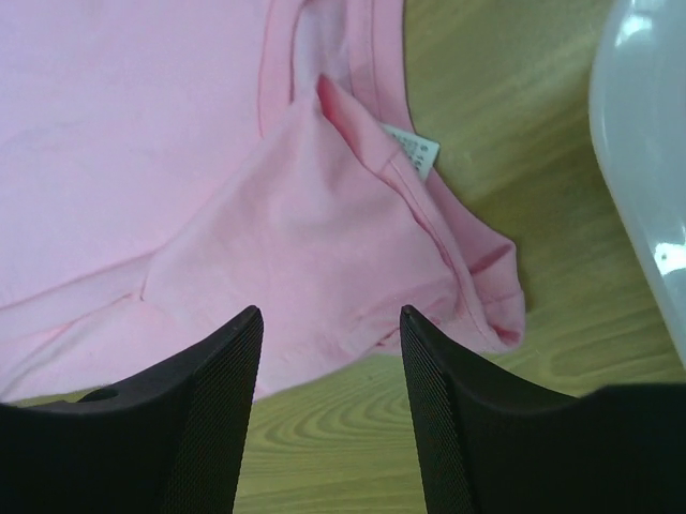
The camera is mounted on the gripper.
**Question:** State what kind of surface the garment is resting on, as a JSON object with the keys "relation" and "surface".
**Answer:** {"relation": "on", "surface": "wood-grain surface"}

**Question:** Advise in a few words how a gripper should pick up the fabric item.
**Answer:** Pinch a raised fold and lift gently.

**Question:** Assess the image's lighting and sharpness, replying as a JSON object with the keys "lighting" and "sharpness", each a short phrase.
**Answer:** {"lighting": "somewhat dim", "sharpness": "slightly soft"}

**Question:** If I drew a straight line from the pink t-shirt @ [215, 193] to the spot at [356, 248], how long would it be? Tell me briefly.
**Answer:** That's roughly 9.6 cm.

**Question:** What's the range from the camera to the spot at [356, 248]? Tell me briefly.
**Answer:** Close to 22.2 cm.

